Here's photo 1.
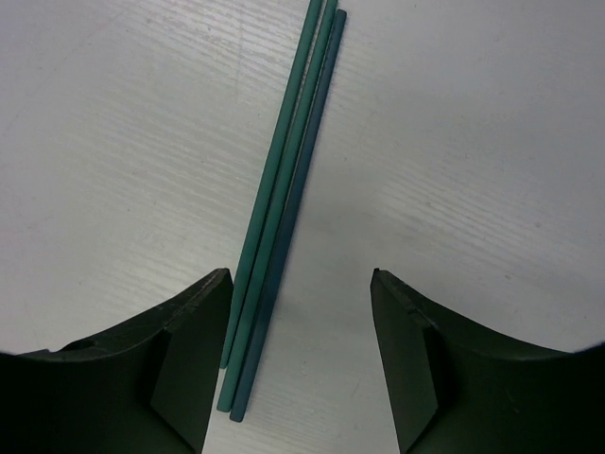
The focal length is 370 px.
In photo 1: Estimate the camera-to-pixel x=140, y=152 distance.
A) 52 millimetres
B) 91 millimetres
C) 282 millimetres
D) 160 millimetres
D
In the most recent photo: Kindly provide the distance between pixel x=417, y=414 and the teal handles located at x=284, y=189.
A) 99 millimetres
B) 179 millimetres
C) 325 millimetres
A
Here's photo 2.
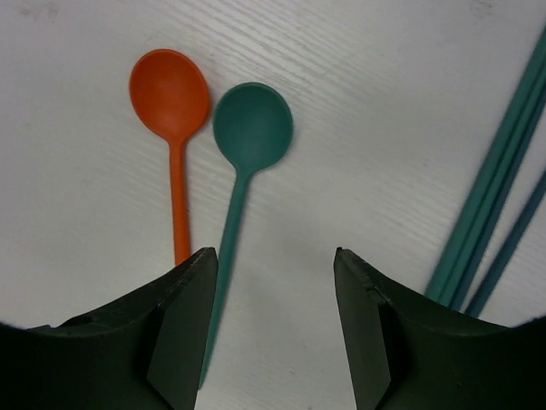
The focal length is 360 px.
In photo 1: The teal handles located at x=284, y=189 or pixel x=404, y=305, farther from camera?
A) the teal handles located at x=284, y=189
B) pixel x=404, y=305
A
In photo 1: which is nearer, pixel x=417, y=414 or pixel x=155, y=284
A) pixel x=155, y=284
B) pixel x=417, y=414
B
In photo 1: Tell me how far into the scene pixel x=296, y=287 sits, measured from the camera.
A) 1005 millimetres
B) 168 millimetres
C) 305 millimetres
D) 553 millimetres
B
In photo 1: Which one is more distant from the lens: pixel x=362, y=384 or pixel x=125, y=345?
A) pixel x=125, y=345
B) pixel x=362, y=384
B
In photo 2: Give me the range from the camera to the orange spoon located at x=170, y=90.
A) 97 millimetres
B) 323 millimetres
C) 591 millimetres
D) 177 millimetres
D
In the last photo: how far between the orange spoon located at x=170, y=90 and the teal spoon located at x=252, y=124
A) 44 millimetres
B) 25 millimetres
A
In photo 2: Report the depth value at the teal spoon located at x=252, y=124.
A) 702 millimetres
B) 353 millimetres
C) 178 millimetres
C
